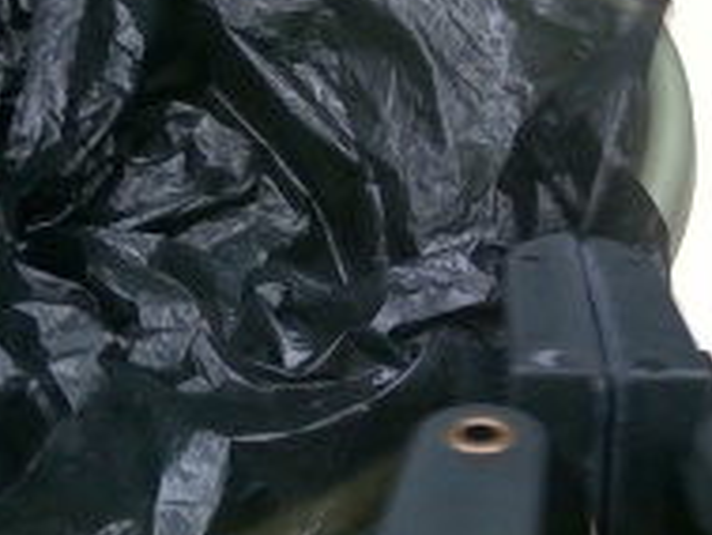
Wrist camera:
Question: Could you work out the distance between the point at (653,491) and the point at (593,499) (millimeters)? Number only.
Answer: 6

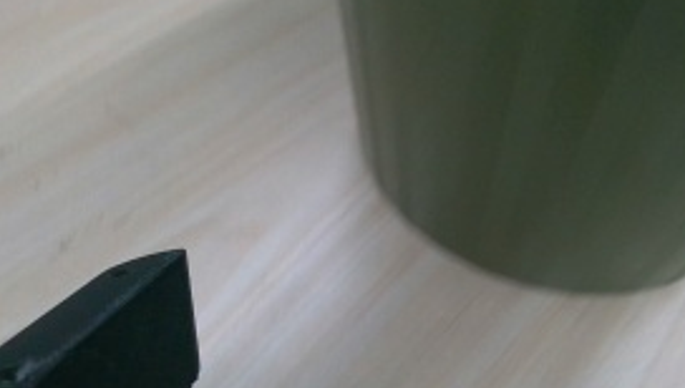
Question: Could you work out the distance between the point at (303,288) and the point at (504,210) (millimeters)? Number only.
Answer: 73

